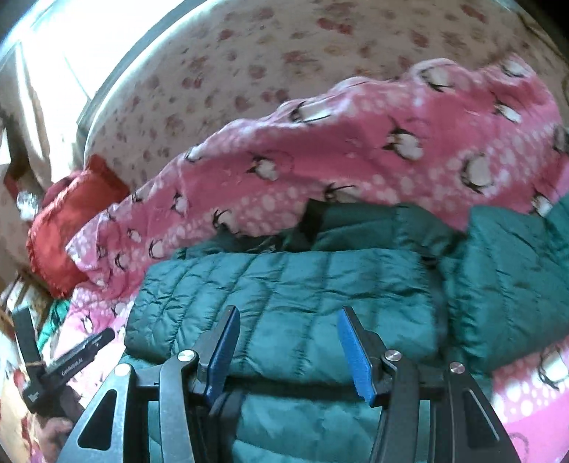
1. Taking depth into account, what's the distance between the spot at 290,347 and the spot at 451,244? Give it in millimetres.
199 mm
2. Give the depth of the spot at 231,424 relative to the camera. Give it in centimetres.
13.1 cm
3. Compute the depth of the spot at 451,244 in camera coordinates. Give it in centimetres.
20.1 cm
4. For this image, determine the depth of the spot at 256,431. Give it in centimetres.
12.2 cm
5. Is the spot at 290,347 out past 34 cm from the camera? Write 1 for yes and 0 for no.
0
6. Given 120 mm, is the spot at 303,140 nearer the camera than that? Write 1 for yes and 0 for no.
0
